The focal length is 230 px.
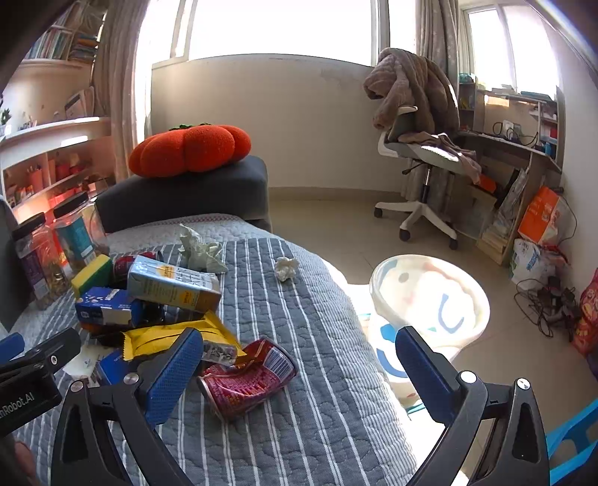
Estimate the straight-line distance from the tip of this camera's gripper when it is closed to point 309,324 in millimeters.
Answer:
159

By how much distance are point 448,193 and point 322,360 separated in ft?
5.35

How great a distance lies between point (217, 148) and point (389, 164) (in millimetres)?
1467

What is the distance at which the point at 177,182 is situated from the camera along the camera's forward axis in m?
0.51

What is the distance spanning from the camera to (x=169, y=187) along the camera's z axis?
1.652ft

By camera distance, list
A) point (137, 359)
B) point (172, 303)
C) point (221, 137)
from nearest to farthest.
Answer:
point (137, 359), point (172, 303), point (221, 137)

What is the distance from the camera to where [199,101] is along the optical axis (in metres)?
1.10

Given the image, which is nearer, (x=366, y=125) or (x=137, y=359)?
(x=137, y=359)

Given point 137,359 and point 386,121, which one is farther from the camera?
point 386,121

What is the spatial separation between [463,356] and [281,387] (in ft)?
2.08

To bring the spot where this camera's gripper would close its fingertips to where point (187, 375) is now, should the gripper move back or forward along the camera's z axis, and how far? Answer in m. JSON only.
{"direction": "back", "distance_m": 0.047}

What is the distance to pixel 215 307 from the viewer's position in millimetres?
274

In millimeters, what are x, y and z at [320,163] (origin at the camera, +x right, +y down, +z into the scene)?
(139, -678, 1484)

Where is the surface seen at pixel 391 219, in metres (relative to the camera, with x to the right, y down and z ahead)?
(0.581, -0.274, 1.368)

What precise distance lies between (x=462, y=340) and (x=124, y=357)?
36.2 centimetres

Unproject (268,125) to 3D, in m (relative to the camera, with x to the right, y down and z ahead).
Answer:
(-0.204, -0.877, 1.287)

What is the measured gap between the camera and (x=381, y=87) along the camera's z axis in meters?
0.93

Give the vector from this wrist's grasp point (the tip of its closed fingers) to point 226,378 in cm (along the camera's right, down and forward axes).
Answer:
(-6.5, 6.4, 4.5)

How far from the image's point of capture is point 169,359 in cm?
7.4

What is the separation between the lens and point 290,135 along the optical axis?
1.35 meters

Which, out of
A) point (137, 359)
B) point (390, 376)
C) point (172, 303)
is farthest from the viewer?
point (390, 376)

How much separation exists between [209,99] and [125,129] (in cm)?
55.7

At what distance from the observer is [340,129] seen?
4.494 ft

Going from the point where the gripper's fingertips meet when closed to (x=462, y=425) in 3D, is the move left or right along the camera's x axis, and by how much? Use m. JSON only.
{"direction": "right", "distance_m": 0.045}

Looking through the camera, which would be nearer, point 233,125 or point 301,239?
point 301,239

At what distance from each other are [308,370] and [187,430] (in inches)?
5.68

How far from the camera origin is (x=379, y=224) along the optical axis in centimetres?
129.0
